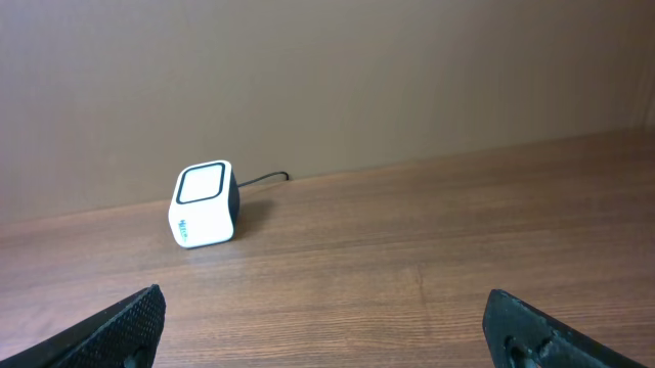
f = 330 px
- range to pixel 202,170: 0.53 meters
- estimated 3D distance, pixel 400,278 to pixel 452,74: 0.36 meters
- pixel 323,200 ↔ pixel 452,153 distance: 0.26 meters
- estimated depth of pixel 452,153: 0.61 meters
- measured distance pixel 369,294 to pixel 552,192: 0.30 meters
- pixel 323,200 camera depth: 0.54 meters
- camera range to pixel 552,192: 0.44 meters
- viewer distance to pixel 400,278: 0.36 meters
